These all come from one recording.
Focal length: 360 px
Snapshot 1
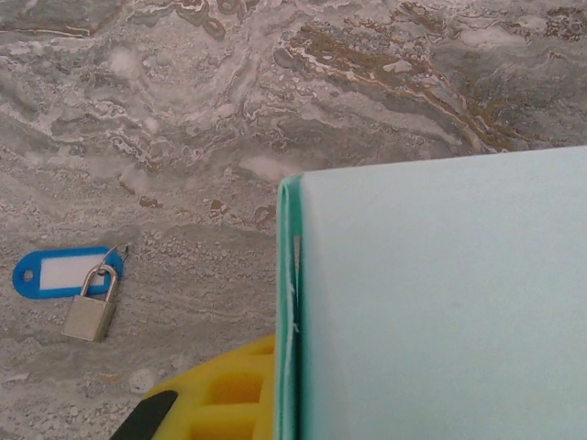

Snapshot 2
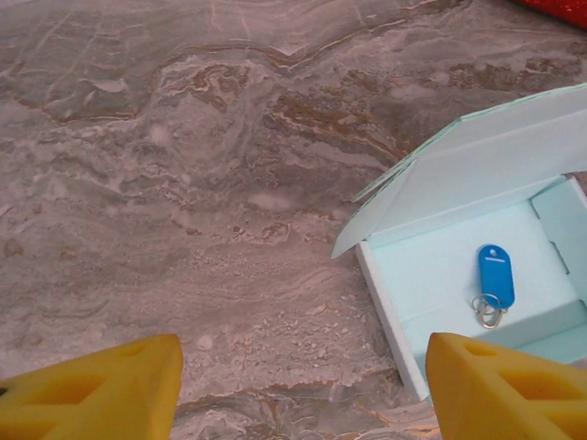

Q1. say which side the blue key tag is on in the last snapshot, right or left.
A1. right

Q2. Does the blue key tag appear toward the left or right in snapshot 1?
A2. left

